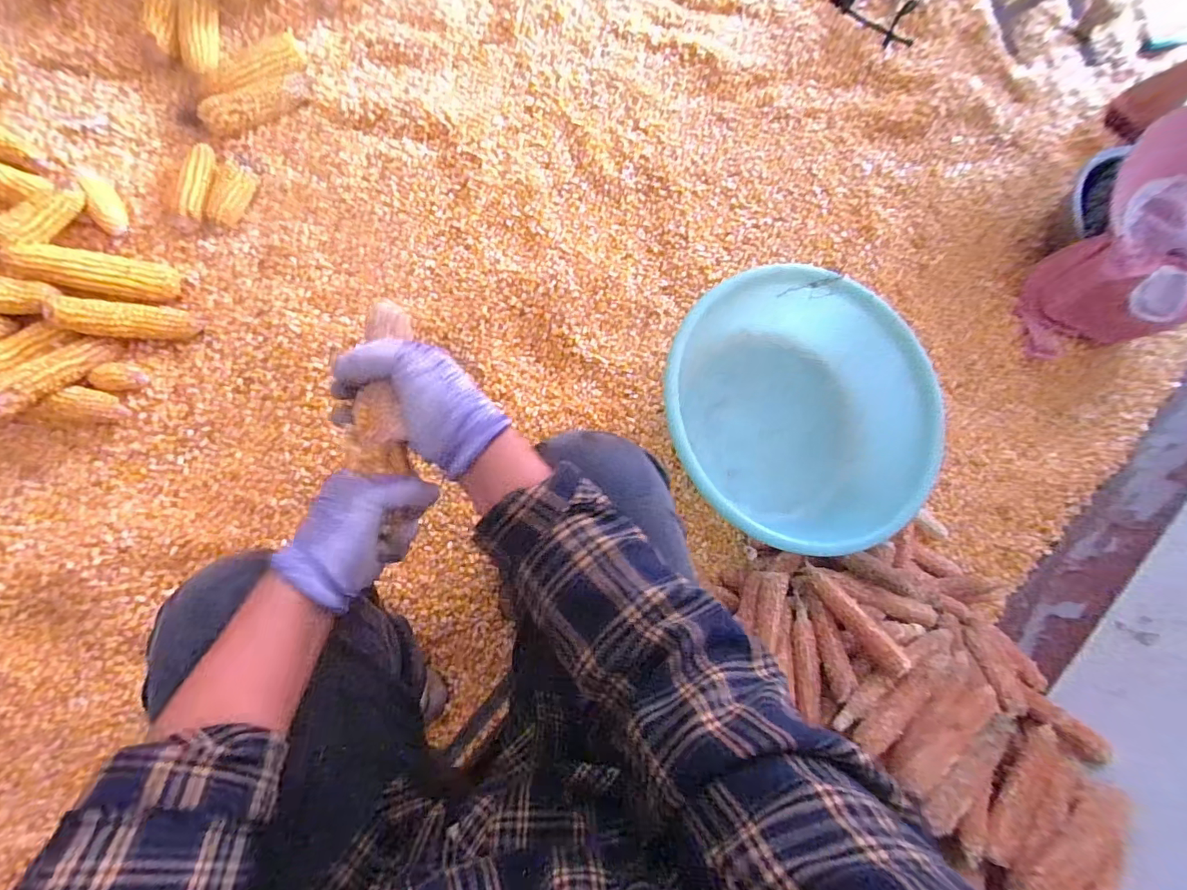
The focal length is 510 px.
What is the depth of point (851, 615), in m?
0.617
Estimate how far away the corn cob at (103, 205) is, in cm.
70.1
